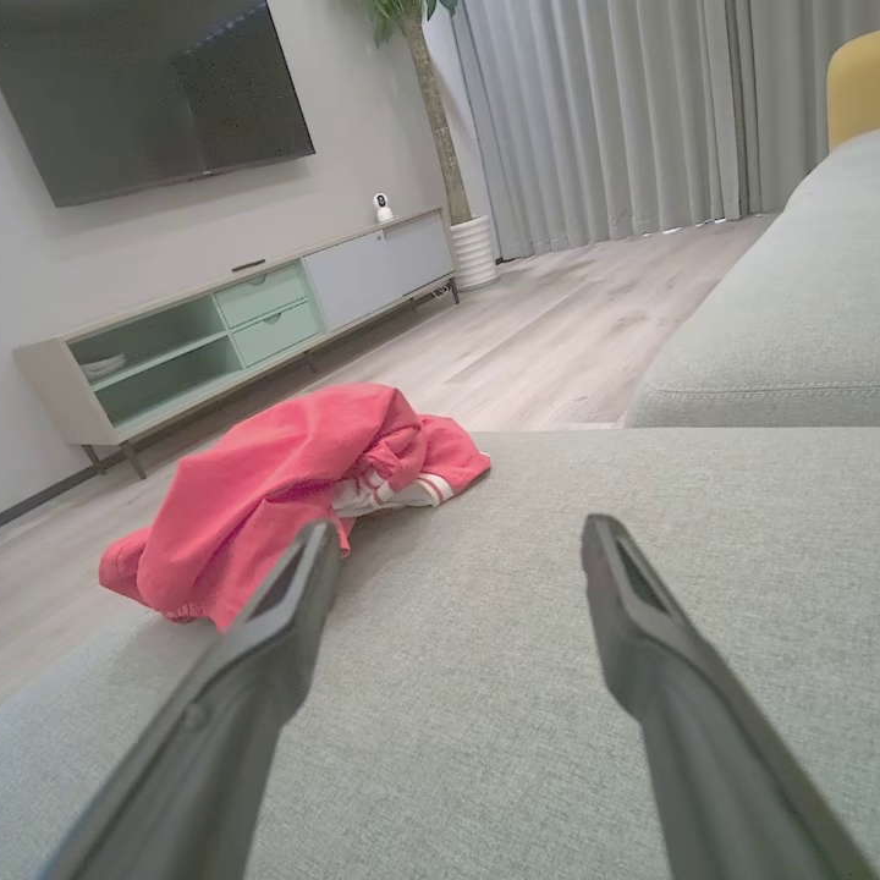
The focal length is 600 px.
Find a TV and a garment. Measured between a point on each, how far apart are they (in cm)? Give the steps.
TV: pixel (143, 81), depth ≈ 214.4 cm
Garment: pixel (339, 456), depth ≈ 36.4 cm
Difference across the image ≈ 180.4 cm
Depth difference = 214.4 − 36.4 = 178.0 cm
Total distance = √(difference across the image² + depth difference²) = √(180.4² + 178.0²) = 253.4 cm
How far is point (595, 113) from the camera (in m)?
3.425
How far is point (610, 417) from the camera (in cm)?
140.0
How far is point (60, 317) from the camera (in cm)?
209.3
